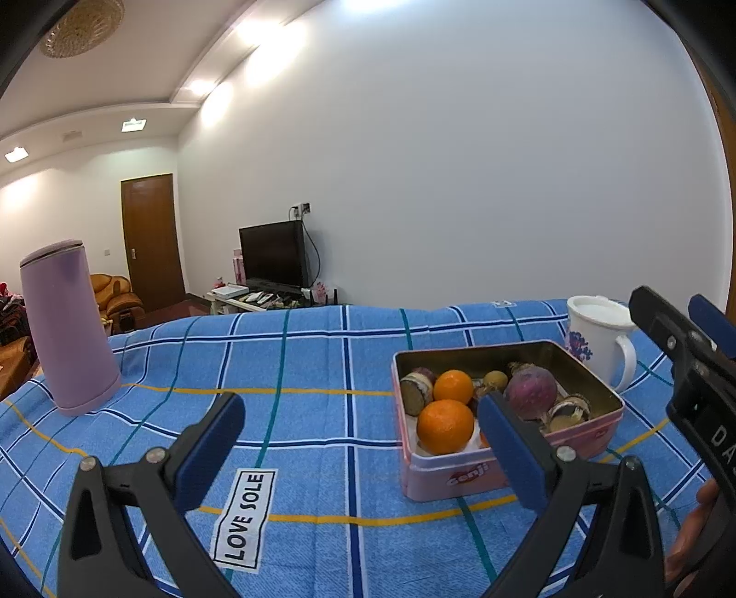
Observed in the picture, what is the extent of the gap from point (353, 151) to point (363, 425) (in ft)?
5.237

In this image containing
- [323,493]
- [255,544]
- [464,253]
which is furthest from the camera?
[464,253]

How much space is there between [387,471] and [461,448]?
64 millimetres

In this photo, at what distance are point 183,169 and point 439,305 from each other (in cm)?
407.2

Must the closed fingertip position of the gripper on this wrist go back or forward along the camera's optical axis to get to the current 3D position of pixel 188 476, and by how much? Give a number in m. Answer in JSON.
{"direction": "back", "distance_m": 0.073}

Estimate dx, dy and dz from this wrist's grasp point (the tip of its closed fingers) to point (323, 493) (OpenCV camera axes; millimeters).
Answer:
(-27, 97, 45)

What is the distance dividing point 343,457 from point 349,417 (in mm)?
53

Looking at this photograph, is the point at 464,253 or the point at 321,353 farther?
the point at 464,253

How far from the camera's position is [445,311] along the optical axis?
37.1 cm

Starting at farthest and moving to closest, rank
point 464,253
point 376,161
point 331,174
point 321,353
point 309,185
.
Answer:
point 309,185
point 331,174
point 376,161
point 464,253
point 321,353

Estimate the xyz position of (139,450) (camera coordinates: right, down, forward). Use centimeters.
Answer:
(-22.1, 13.6, 19.2)

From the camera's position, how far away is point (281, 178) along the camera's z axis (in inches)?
73.94

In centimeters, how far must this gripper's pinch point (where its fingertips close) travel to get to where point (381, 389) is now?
18.8

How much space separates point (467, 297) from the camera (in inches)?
51.01

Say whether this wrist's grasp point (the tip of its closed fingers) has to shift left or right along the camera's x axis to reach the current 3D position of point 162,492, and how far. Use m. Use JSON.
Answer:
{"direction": "left", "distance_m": 0.048}

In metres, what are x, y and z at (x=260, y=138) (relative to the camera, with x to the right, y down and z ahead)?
(-0.840, -1.486, 1.920)

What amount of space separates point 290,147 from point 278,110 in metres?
0.414

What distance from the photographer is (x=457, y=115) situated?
1024 millimetres

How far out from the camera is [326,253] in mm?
1793

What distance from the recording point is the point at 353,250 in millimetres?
1649

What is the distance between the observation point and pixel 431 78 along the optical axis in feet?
3.323

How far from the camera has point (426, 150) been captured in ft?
3.903

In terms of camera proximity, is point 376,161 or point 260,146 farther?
point 260,146

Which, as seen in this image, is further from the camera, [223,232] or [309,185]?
[223,232]

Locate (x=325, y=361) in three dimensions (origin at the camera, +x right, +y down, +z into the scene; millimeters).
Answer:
(-41, 56, 334)

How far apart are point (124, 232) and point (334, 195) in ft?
11.882

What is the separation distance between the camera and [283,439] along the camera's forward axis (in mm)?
237
